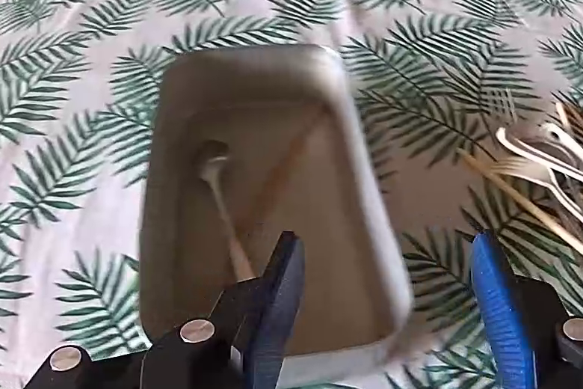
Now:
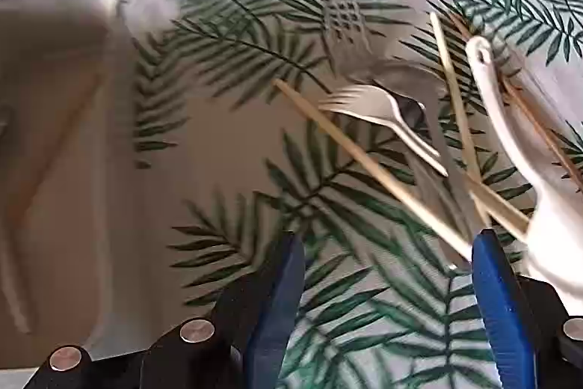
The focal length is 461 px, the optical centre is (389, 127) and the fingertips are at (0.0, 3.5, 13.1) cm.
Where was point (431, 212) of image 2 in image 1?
out of view
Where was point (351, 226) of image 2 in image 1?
[524, 256]
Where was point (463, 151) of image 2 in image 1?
out of view
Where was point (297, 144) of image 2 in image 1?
[480, 197]
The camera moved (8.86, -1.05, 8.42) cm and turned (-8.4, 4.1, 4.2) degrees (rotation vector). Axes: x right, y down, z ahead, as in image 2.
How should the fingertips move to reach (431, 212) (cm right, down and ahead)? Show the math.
Same point in image 1: out of view, so can't triangulate
Depth ≈ 20.0 cm
Right of the camera = (x - centre x) × depth / focal length = (431 - 389) × 20.0 / 461 = 1.8 cm
Down from the camera = (y - centre y) × depth / focal length = (212 - 127) × 20.0 / 461 = 3.7 cm
Offset = (right, down, depth) - fingertips = (1.8, 3.7, 20.0) - (0.0, 3.5, 13.1) = (1.8, 0.2, 6.9) cm
Would the fingertips close on that exact spot? no
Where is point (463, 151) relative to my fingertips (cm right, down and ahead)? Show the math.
Same point in image 1: out of view, so can't triangulate
Depth ≈ 24.4 cm
Right of the camera = (x - centre x) × depth / focal length = (463 - 389) × 24.4 / 461 = 3.9 cm
Down from the camera = (y - centre y) × depth / focal length = (151 - 127) × 24.4 / 461 = 1.3 cm
Offset = (right, down, depth) - fingertips = (3.9, 1.3, 24.4) - (0.0, 3.5, 13.1) = (3.9, -2.2, 11.3) cm
Would the fingertips close on that exact spot? no
